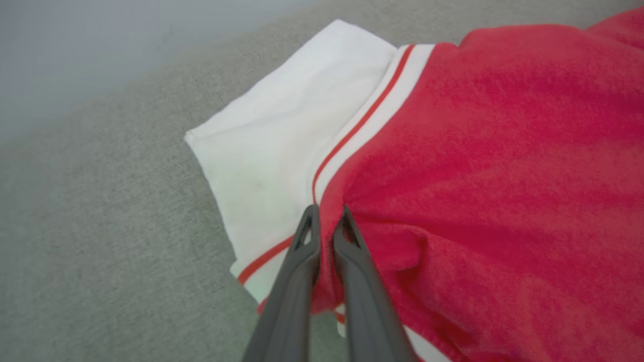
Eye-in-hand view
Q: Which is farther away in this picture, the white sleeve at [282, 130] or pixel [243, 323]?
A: the white sleeve at [282, 130]
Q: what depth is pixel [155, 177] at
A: 14 cm
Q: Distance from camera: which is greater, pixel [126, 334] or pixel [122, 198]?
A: pixel [122, 198]
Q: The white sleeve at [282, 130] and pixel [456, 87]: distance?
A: 10 cm
